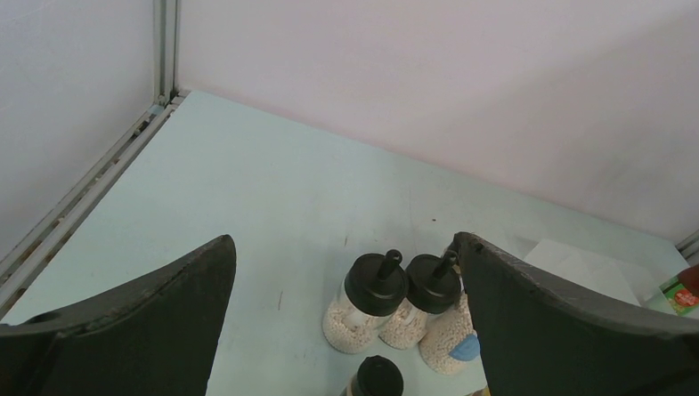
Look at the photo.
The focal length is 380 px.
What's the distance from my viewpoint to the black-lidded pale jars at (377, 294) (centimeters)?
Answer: 36.8 centimeters
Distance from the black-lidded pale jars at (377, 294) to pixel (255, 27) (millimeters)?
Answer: 493 millimeters
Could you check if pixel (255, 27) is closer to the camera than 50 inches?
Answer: yes
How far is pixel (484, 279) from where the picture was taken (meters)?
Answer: 0.121 meters
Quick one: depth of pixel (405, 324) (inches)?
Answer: 16.8 inches
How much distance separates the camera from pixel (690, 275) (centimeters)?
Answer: 59.5 centimeters
